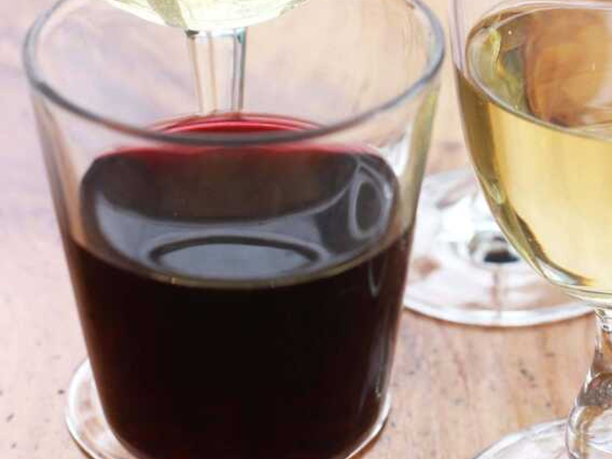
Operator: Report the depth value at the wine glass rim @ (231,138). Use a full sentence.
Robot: The wine glass rim @ (231,138) appears at a camera distance of 0.485 m.
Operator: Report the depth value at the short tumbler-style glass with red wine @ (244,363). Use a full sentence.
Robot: The short tumbler-style glass with red wine @ (244,363) appears at a camera distance of 0.506 m.
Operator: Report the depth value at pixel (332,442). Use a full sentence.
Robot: Pixel (332,442) appears at a camera distance of 0.525 m.
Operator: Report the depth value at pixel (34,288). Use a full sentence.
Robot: Pixel (34,288) appears at a camera distance of 0.652 m.
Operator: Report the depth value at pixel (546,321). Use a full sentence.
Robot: Pixel (546,321) appears at a camera distance of 0.660 m.
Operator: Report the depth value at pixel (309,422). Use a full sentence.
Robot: Pixel (309,422) appears at a camera distance of 0.518 m.
